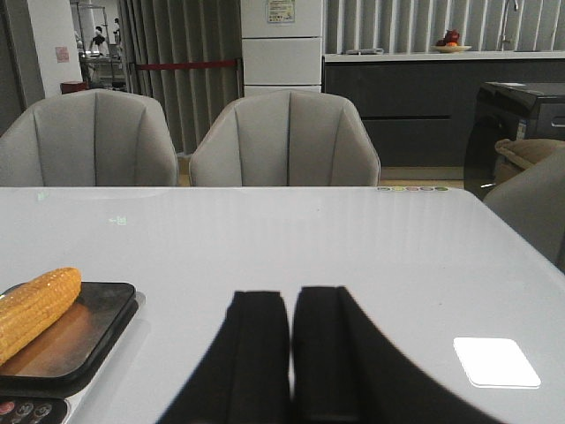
Q1. Does the spot at pixel <503, 402> or the spot at pixel <319, 128> sit farther from the camera?
A1. the spot at pixel <319, 128>

Q2. I'm checking: the spot at pixel <259, 185> further than 200 cm from the camera? Return a boolean.
A2. false

Q3. Is the spot at pixel <540, 255> more than 40 cm from where the picture was taken? Return a boolean.
A3. true

Q4. How far from the camera would you say the spot at pixel <28, 136> is? Round it.
A4. 113 cm

Q5. Give the depth of the spot at pixel <307, 301> relative to the camera. Round it.
A5. 11 cm

Q6. Distance of the spot at pixel <241, 152> from the lens? Round it.
A6. 115 cm

